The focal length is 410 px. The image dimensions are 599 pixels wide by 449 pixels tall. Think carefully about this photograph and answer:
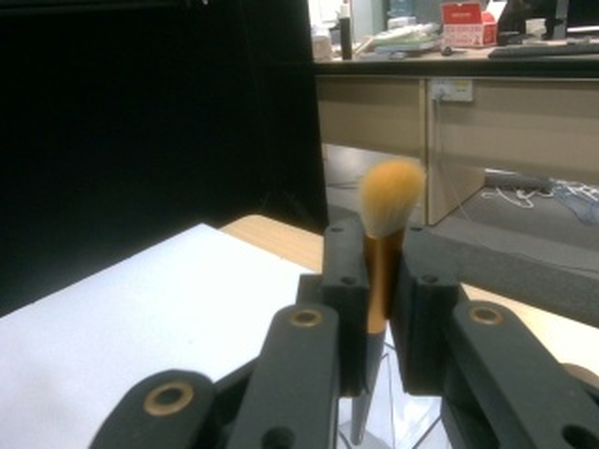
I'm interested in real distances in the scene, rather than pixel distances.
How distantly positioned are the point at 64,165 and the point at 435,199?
1.428 metres

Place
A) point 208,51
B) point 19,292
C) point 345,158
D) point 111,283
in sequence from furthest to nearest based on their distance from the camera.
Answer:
point 345,158, point 208,51, point 19,292, point 111,283

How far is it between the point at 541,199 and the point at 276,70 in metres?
1.488

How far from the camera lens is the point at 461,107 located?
151.0cm

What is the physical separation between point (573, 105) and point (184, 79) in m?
1.205

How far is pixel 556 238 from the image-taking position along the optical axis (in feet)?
5.338

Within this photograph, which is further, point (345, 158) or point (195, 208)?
point (345, 158)

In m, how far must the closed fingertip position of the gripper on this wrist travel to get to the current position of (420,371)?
0.038

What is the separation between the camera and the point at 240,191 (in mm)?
1269

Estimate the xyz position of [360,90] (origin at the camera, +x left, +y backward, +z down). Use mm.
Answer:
(-274, -1786, -594)

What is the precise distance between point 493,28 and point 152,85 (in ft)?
4.499

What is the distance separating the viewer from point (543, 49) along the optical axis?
1053mm

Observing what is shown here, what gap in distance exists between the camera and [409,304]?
77 millimetres

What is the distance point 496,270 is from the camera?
59.19 inches

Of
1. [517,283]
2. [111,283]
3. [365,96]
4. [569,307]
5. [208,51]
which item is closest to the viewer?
[111,283]

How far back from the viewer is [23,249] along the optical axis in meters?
0.857

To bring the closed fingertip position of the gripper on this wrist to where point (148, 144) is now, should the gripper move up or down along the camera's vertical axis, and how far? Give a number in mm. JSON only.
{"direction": "up", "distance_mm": 200}

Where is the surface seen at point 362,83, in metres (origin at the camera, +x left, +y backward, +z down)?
(-0.278, -1.760, -0.618)

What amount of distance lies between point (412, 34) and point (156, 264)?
1.520 m

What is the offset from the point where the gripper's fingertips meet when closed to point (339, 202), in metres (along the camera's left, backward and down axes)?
(-0.208, -2.120, -0.127)

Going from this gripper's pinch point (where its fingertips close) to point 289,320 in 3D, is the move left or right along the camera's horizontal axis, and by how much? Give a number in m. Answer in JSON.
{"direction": "left", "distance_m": 0.021}

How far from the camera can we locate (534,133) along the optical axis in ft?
4.500

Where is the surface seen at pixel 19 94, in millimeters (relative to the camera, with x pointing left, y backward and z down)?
(517, -802, -242)

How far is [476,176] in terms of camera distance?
2008mm

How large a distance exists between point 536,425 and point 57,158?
98.4cm

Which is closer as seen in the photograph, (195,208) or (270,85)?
(195,208)
